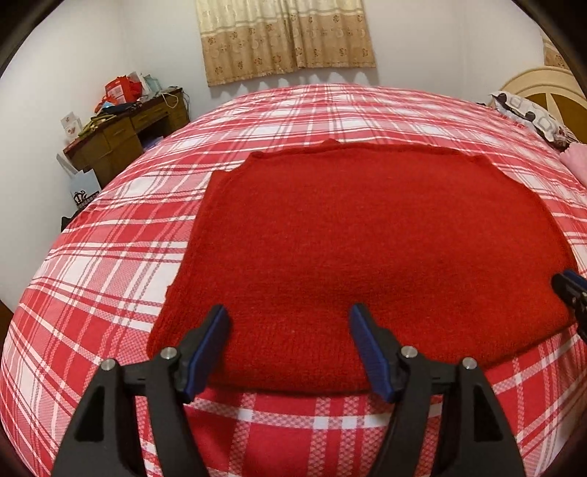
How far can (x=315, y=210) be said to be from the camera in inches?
6.86

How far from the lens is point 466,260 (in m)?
0.12

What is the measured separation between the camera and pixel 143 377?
0.06 meters

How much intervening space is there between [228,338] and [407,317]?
0.318 feet

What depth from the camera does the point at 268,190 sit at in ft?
0.67

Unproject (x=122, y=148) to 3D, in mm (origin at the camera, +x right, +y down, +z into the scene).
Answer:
(-1232, -762, 1214)

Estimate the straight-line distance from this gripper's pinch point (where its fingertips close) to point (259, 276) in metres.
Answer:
0.03

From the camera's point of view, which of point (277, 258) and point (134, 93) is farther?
point (134, 93)

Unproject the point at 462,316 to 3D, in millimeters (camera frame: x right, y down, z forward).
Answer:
(103, 38, 97)

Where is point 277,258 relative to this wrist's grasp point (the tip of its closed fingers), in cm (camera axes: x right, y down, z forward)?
(-0.6, -3.0, 1.3)

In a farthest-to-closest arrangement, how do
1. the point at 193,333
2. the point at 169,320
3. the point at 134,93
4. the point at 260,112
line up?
the point at 134,93
the point at 260,112
the point at 169,320
the point at 193,333

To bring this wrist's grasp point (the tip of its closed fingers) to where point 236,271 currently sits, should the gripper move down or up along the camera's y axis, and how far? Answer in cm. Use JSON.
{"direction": "up", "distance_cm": 2.1}

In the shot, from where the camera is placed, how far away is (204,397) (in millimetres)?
103

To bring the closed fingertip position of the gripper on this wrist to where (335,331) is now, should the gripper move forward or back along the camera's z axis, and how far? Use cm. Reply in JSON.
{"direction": "back", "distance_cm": 2.2}

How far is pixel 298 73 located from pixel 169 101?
4.165 ft

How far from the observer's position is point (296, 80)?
1691 mm

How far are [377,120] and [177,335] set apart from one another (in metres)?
0.49

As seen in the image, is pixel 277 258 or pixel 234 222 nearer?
pixel 277 258

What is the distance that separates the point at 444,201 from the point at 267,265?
171mm

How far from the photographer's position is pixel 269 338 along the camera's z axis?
0.11 metres

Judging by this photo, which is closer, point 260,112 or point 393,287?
point 393,287

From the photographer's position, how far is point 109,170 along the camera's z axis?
1210mm

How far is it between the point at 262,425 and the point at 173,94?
2508 millimetres

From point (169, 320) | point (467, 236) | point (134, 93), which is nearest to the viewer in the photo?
point (169, 320)

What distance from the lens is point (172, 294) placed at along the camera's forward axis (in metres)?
0.13

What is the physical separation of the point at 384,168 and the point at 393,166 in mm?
14

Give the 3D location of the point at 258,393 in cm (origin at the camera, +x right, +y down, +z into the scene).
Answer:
(-1.5, 7.8, 10.4)
